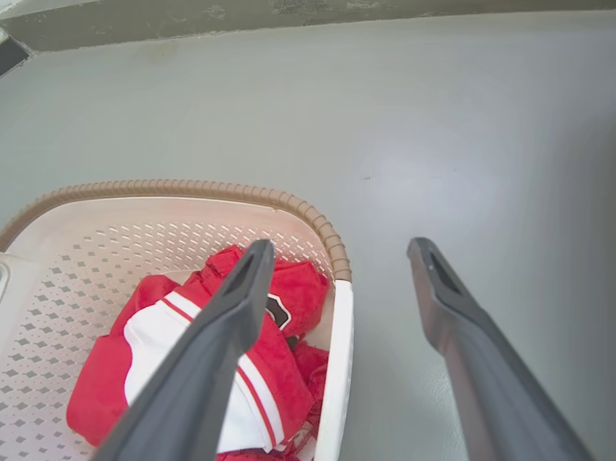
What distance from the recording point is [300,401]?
258 millimetres

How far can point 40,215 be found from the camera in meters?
0.274

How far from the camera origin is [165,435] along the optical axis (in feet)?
0.194

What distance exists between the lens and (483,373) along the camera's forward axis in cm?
6.5

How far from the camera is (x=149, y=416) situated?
6.1 centimetres

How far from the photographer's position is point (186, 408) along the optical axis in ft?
0.208
